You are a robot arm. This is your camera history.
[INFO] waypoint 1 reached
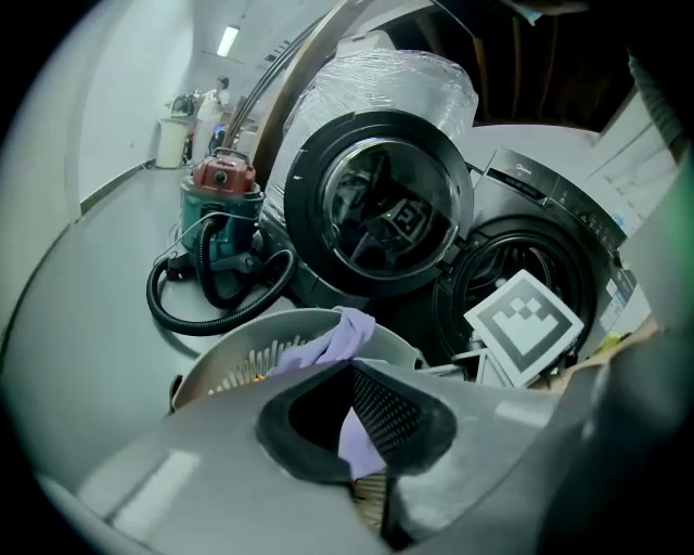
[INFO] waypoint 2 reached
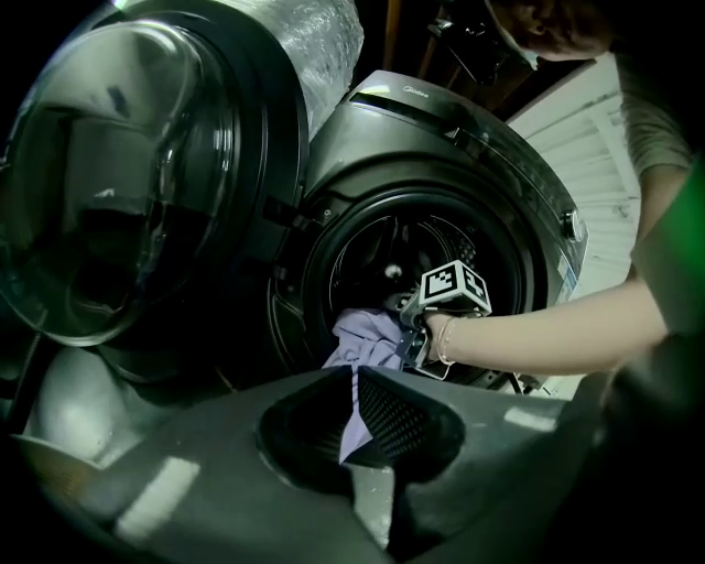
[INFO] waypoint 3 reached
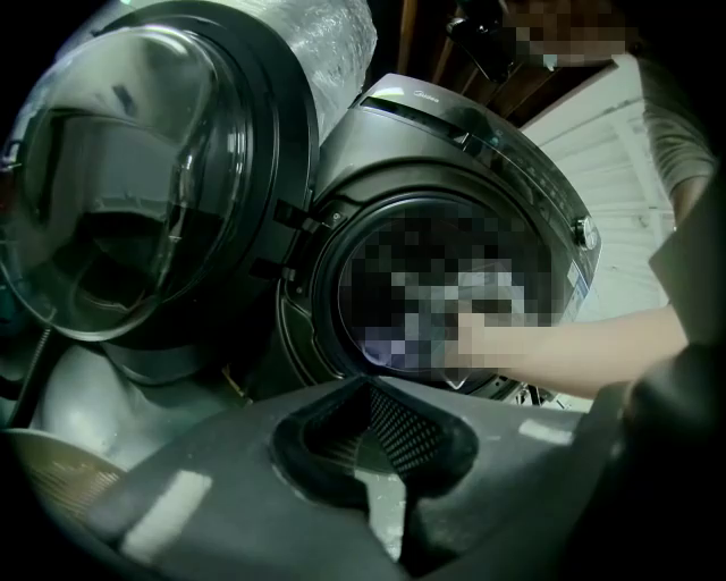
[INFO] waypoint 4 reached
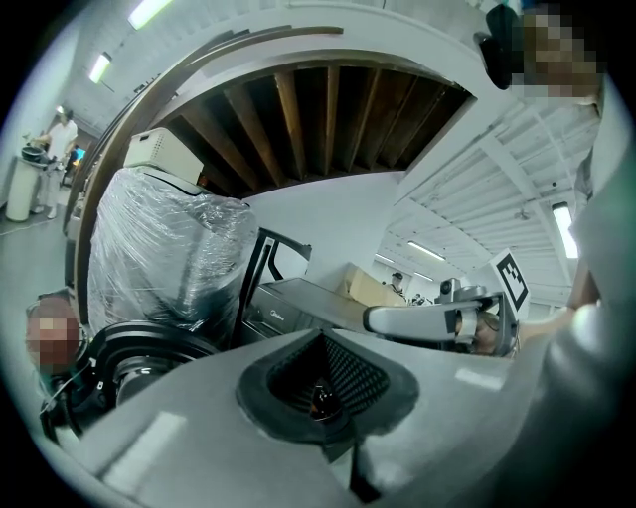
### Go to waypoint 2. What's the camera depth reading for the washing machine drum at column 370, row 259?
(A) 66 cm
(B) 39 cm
A

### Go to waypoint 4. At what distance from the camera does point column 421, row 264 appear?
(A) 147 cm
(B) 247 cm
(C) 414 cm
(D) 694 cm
C

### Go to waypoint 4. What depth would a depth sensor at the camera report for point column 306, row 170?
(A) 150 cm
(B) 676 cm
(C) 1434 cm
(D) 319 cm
A

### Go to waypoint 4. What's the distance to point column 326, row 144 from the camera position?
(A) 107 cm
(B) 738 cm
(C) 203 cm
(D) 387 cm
A

